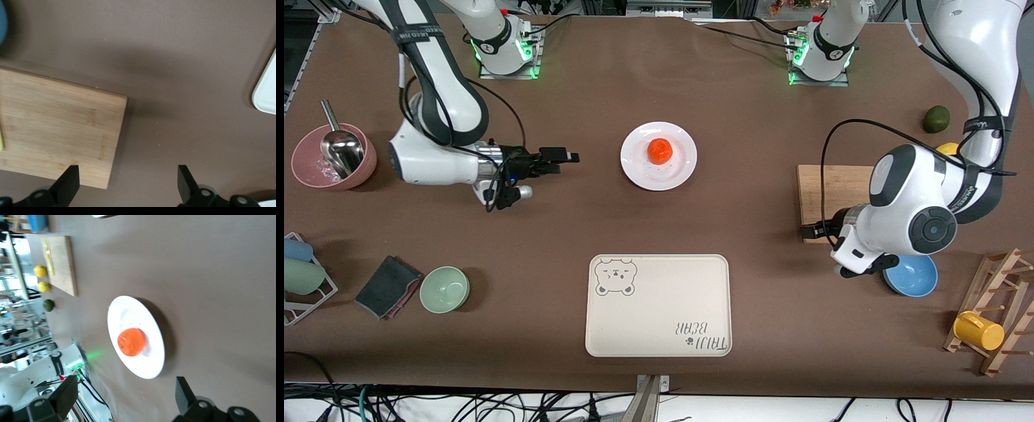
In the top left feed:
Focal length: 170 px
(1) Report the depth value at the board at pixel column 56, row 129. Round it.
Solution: approx. 33 cm
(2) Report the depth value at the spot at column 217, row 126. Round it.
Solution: approx. 34 cm
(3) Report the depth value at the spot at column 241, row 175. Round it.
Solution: approx. 38 cm
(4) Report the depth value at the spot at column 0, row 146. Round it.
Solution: approx. 34 cm
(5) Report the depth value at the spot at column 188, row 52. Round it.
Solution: approx. 28 cm
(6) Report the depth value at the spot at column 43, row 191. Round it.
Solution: approx. 11 cm
